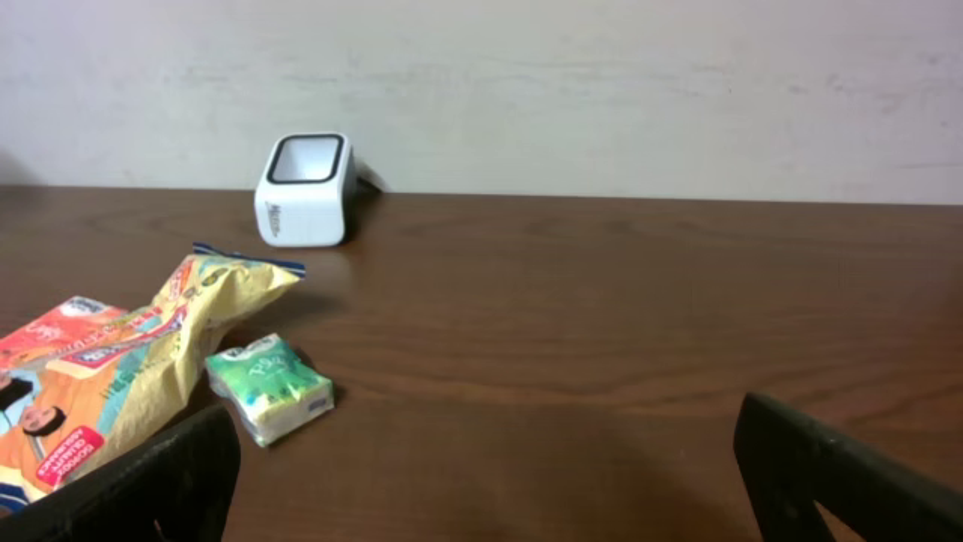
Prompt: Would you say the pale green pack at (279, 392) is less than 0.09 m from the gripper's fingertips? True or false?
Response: false

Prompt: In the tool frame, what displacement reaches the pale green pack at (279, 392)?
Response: 0.119 m left / 0.116 m down / 0.161 m forward

